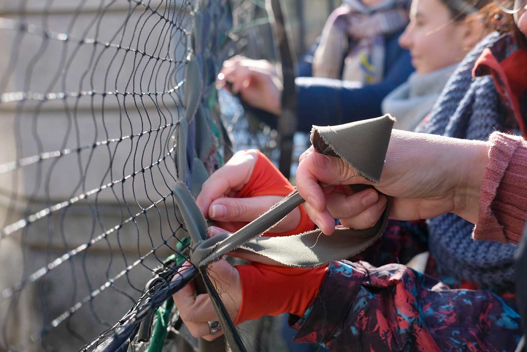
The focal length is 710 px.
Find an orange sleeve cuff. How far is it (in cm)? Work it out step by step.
Pixel: (276, 290)
Opposite edges: (242, 296), (323, 279)
Size in pixels = √((323 - 242)² + (296 - 279)²) = 83 px
Actual size ≈ 8.9 cm
Depth = focal length × actual size / size in pixels = 710 × 8.9 / 83 = 76.1 cm
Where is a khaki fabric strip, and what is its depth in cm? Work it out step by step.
Pixel: (313, 239)
Opposite edges: (199, 266), (394, 121)
Size in pixels = √((394 - 199)² + (266 - 121)²) = 243 px
Actual size ≈ 23.9 cm
Depth = focal length × actual size / size in pixels = 710 × 23.9 / 243 = 69.8 cm
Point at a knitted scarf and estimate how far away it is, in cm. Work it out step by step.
Pixel: (468, 124)
Opposite edges: (468, 54), (474, 282)
Size in pixels = √((474 - 468)² + (282 - 54)²) = 228 px
Actual size ≈ 29.4 cm
Depth = focal length × actual size / size in pixels = 710 × 29.4 / 228 = 91.6 cm
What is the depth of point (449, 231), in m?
0.91
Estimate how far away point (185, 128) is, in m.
0.78
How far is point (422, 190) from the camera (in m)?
0.71
